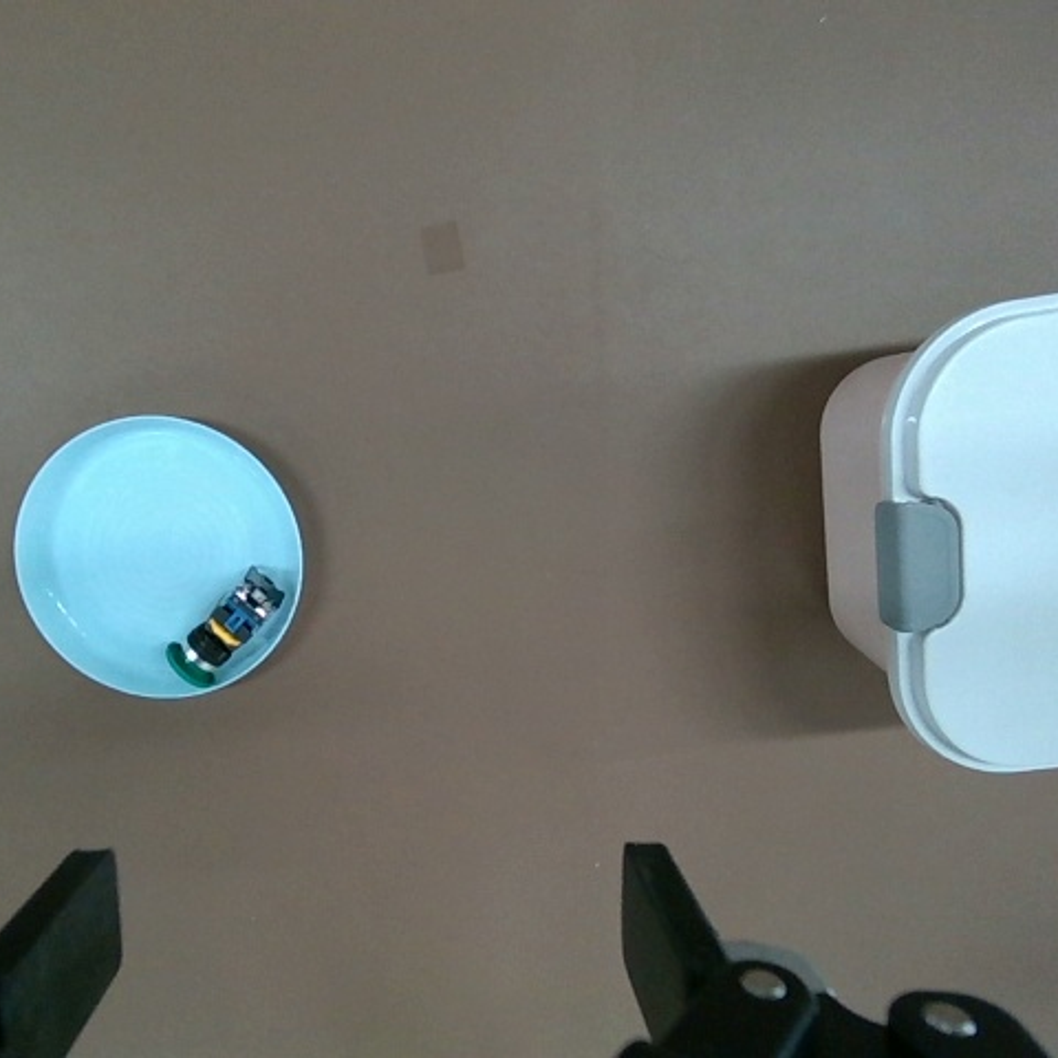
Check whether the width of the plate is under 8 centimeters. Answer in JSON.
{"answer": false}
How far is the plate from where the picture was taken (centimeters)? Answer in JSON.
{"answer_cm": 55.9}
